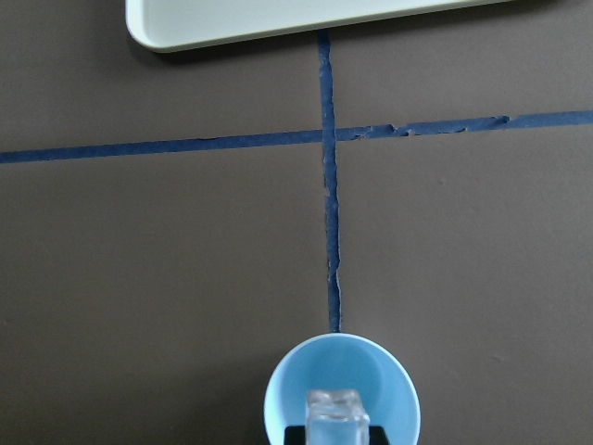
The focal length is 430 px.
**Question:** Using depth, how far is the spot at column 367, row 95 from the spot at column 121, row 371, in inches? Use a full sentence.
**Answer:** The spot at column 121, row 371 lies at a distance from the spot at column 367, row 95 of about 10.9 in.

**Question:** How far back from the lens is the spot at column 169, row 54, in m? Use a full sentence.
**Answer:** In this image, the depth of the spot at column 169, row 54 is roughly 0.354 m.

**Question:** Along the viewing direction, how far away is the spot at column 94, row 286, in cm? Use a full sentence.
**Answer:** The z-distance from the camera to the spot at column 94, row 286 is 33.0 cm.

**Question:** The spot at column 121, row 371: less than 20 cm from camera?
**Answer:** No

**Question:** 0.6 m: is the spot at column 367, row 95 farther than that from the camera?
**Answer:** No

